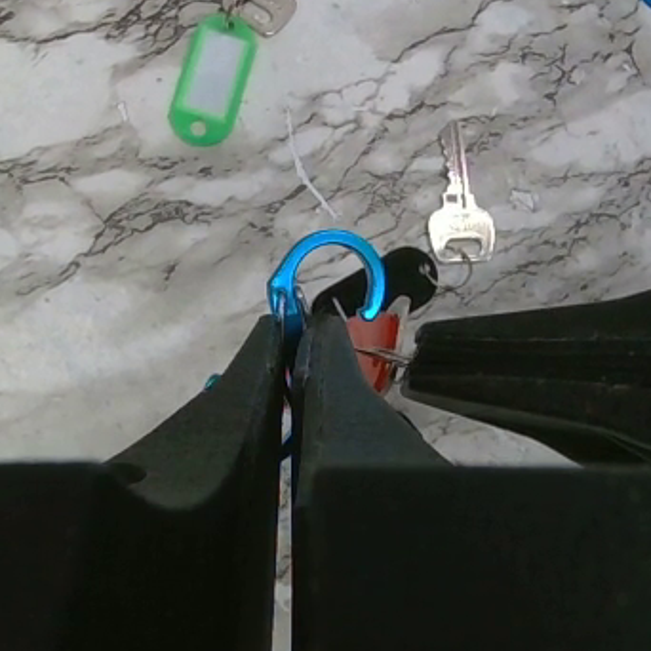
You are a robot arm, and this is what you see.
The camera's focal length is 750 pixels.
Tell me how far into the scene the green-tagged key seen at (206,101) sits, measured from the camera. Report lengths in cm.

Around 25.8 cm.

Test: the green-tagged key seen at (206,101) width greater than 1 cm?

Yes.

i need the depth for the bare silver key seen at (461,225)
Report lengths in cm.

Around 27.0 cm.

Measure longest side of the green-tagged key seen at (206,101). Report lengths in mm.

Around 47 mm.

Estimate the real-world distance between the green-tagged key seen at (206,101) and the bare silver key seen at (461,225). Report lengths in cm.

Around 10.0 cm.

